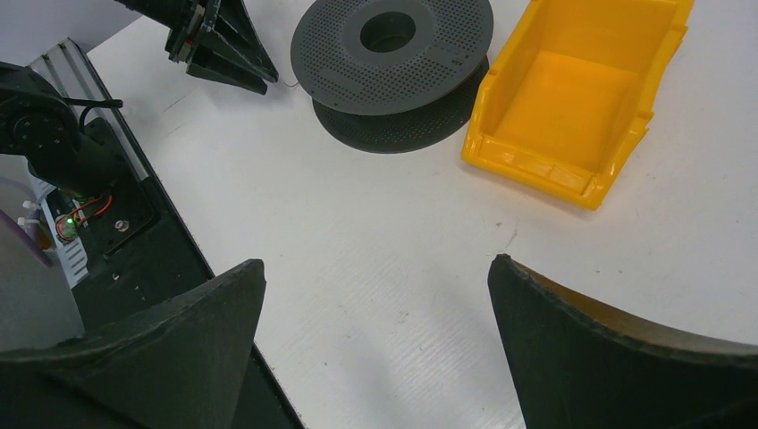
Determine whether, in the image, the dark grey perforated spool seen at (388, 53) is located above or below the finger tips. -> above
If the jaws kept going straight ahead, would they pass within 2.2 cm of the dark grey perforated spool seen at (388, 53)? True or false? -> false
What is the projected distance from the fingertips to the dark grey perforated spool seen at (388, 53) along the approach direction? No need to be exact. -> approx. 27 cm
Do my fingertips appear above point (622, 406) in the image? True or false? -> true
